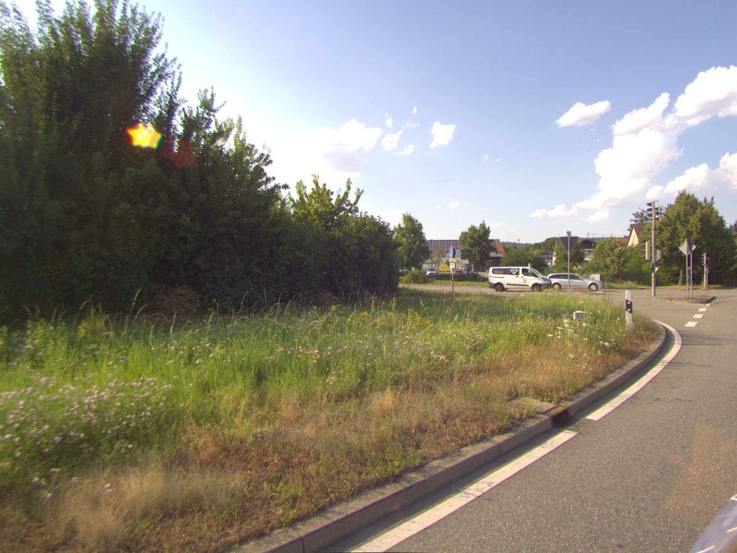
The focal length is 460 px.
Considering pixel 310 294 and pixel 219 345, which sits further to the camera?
pixel 310 294

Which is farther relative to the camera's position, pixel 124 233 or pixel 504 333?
pixel 124 233

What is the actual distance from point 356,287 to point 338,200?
14.0 ft

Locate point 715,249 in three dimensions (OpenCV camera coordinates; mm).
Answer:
(35573, -2636, 46025)

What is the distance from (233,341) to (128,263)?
707cm

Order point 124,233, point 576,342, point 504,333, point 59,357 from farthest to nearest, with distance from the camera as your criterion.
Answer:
point 124,233 → point 504,333 → point 576,342 → point 59,357

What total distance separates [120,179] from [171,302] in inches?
132

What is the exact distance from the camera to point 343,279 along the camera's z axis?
18.0 m

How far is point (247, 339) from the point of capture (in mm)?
5791

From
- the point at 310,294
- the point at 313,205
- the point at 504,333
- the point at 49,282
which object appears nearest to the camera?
the point at 504,333

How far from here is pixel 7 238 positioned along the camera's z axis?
399 inches

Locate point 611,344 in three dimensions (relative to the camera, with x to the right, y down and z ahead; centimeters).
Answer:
(351, 94, 653)

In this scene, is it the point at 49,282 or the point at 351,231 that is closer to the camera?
the point at 49,282

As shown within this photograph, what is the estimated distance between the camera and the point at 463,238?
65883 mm

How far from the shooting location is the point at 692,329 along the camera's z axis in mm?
11804

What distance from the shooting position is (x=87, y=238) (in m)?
11.2

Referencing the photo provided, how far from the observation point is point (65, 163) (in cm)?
1159

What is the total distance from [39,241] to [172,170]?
175 inches

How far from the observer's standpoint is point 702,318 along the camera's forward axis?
570 inches

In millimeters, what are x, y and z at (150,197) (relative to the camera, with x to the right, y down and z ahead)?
(-5546, -1951, 11784)

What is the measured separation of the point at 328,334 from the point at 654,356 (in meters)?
5.91

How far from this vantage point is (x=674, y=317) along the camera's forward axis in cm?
1495

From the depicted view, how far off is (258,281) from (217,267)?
132 cm
